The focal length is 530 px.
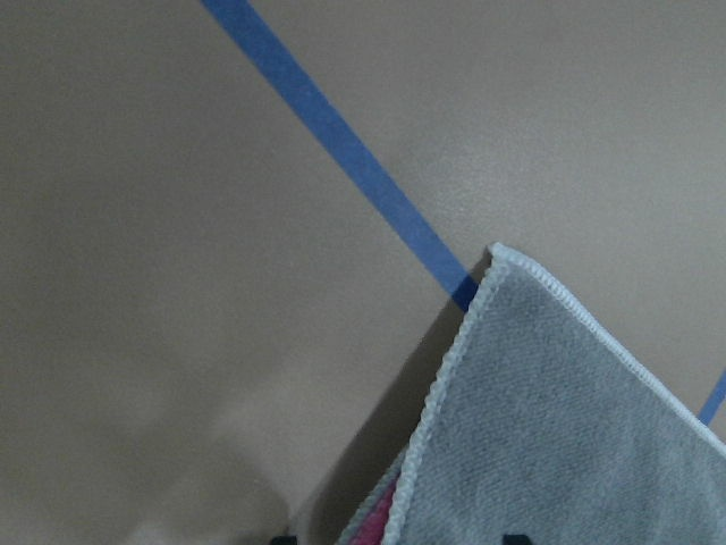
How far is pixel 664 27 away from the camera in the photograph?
0.677 feet

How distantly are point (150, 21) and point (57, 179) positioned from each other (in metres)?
0.05

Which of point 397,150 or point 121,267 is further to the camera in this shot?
point 397,150

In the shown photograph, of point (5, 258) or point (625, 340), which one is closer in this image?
point (5, 258)

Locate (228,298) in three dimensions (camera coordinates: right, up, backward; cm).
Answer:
(-3.7, -0.6, -14.5)

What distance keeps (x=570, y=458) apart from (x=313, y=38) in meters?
0.17

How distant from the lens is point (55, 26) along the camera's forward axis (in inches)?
4.83

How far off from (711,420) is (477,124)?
18.0 centimetres

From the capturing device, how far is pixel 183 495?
14.4 centimetres

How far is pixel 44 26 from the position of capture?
0.12 metres

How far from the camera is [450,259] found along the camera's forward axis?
0.17 m

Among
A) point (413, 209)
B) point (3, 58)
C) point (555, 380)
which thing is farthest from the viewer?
point (555, 380)

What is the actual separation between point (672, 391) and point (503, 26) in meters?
0.17

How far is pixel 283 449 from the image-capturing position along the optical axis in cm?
15.5

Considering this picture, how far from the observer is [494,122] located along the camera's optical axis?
17.6cm

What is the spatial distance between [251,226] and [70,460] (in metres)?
0.07

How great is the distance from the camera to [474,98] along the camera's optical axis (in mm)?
172

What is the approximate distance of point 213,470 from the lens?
0.483ft

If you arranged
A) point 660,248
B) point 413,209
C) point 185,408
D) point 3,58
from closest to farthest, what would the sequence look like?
point 3,58
point 185,408
point 413,209
point 660,248

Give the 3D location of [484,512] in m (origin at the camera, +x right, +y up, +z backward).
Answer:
(0.042, -0.081, -0.180)

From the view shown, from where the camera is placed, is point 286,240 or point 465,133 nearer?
point 286,240

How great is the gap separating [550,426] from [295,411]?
96 millimetres

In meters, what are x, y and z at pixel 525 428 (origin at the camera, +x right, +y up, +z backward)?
(0.057, -0.054, -0.186)
